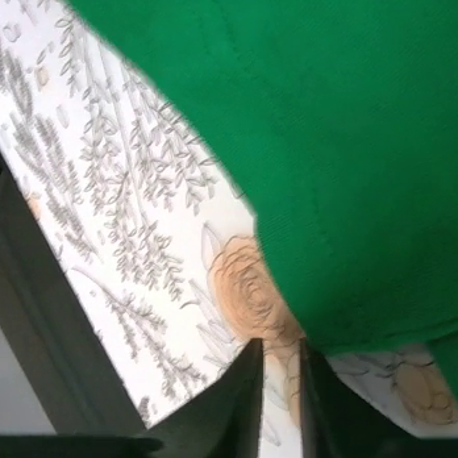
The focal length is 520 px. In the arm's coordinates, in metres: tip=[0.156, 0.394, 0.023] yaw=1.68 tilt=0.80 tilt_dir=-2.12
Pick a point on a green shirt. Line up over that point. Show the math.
Green shirt: at (456, 133)
Going straight down, the gripper lands at: (295, 340)
Gap right in the picture ≈ 0.044 m
Gap up in the picture ≈ 0.065 m
Picture right, in the arm's axes = (cos(yaw), sin(yaw)) = (cos(1.68), sin(1.68)) = (-0.109, 0.994)
Picture up, in the arm's axes = (-sin(yaw), cos(yaw)) = (-0.994, -0.109)
Move = gap right * picture right + gap up * picture up = 0.044 * (-0.109, 0.994) + 0.065 * (-0.994, -0.109) = (-0.069, 0.037) m
Target = tip + move = (0.156, 0.394) + (-0.069, 0.037) = (0.087, 0.431) m
Length of the move = sqrt((-0.069)^2 + 0.037^2) = 0.078 m
Lined up before the move (within 0.02 m)? 0.078 >= 0.02, so no
